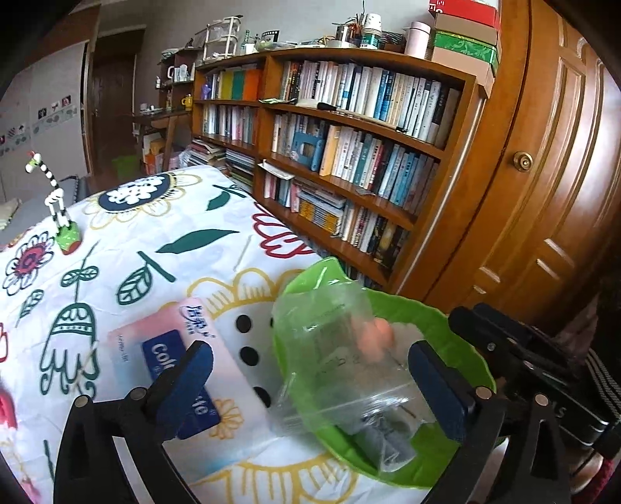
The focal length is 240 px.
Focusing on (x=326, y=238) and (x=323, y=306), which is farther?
(x=326, y=238)

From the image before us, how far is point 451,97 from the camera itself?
1.547 feet

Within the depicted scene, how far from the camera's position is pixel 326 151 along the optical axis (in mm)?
802

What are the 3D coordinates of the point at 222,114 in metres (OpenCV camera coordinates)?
(-0.546, -0.970, 1.152)

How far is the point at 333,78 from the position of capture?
0.671 metres

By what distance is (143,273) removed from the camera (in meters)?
0.228

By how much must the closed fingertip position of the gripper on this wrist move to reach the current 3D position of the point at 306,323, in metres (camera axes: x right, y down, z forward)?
(-0.004, 0.001, 0.036)

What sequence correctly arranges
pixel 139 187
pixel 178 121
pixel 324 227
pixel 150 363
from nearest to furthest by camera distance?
pixel 150 363 → pixel 139 187 → pixel 324 227 → pixel 178 121

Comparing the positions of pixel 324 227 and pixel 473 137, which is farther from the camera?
pixel 324 227

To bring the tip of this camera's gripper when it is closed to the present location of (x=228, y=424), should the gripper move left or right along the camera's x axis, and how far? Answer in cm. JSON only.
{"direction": "left", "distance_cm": 4.8}

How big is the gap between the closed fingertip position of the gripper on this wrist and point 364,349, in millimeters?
43

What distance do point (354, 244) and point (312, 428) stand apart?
35.75 inches

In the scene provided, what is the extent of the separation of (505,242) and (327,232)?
2.447 ft

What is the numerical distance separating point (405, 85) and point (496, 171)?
41.9 cm

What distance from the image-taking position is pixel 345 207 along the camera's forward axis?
3.047 feet

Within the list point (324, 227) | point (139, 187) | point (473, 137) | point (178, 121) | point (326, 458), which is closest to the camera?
point (326, 458)

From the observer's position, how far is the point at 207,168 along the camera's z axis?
456 millimetres

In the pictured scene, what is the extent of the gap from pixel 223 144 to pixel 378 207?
3.160ft

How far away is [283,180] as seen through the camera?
108.2 cm

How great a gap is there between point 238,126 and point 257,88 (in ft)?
0.872

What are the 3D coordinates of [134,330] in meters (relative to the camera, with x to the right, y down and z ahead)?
(-0.127, 0.041, 0.134)

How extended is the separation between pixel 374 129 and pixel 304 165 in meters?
0.370

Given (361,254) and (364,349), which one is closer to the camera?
(364,349)

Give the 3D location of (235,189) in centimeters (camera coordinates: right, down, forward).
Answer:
(-13.8, -15.0, 39.6)

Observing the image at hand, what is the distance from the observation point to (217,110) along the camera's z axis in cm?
116.3

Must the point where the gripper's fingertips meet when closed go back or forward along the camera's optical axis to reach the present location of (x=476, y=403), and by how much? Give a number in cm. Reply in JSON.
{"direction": "back", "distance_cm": 7.1}

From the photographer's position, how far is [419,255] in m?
0.953
